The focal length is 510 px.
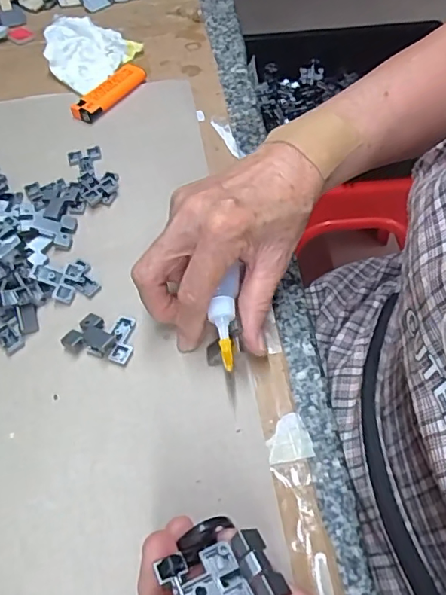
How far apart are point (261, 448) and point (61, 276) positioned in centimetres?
17.0

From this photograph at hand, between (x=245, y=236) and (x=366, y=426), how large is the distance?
144 mm

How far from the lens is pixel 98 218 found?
1.278ft

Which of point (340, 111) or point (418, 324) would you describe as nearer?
point (418, 324)

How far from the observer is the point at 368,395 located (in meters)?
0.340

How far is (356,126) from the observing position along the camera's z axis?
1.074 ft

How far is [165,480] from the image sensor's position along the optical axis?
286 mm

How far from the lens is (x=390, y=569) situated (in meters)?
0.310

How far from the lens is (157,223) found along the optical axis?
1.275ft

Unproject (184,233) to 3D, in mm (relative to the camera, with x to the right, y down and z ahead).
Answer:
(-22, -38, 292)

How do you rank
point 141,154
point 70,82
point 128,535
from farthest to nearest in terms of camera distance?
1. point 70,82
2. point 141,154
3. point 128,535

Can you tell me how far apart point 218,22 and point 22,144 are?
0.277 metres

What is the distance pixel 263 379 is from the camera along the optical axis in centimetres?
31.8

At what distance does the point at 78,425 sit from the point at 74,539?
0.189 ft

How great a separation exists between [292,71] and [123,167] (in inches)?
21.73

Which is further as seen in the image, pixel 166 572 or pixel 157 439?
pixel 157 439

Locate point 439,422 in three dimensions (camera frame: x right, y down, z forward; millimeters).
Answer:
(97, 54, 238)

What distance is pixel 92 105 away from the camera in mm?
440

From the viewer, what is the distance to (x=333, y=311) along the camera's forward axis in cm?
43.4

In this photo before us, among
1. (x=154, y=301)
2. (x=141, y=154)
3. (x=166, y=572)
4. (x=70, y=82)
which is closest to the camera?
(x=166, y=572)

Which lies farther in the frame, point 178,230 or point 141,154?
point 141,154

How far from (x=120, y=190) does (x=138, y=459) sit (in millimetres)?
205

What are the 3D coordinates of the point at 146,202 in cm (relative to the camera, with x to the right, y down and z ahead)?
(-6.0, -7.7, 39.8)
